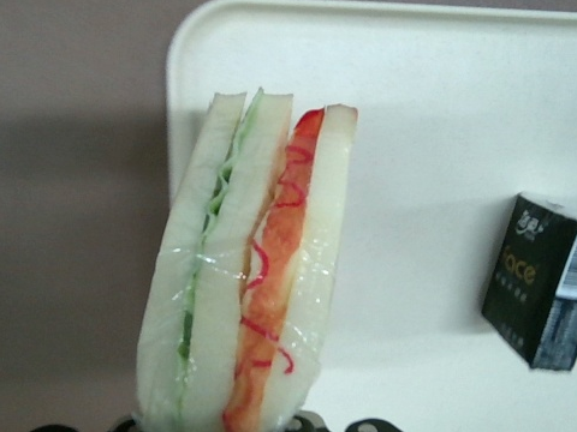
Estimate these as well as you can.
Input: What depth would a depth sensor at the camera report for the tray seen at <442, 73>? (Unit: millimetres) Return JSON.
Output: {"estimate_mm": 230}
Input: How far is the small black box seen at <551, 280> away from the tray seen at <442, 73>? (Unit: millimetres) Return JSON.
Output: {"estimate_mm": 110}
Input: I want to know how far the sandwich seen at <251, 300> is from the camera. (Unit: millimetres) Return JSON.
Output: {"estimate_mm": 115}
